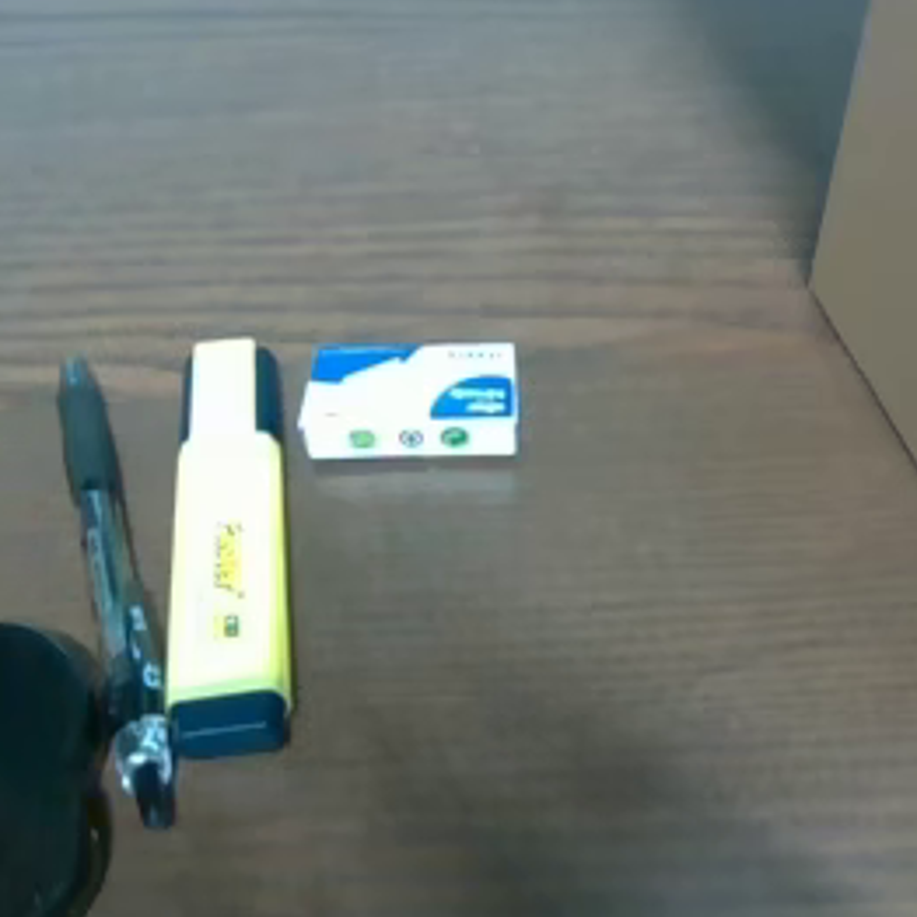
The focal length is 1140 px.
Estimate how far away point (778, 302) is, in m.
0.320
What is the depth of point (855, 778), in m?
0.230
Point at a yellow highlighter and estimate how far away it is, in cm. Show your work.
Pixel: (225, 565)
Edge pixels: (173, 549), (285, 549)
Size in the image = 285 - 173 = 112 px
Physical size ~ 2.5 cm
Depth = focal length * physical size / size in the image = 1140 * 2.5 / 112 = 25.4 cm
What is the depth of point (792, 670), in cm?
24.6
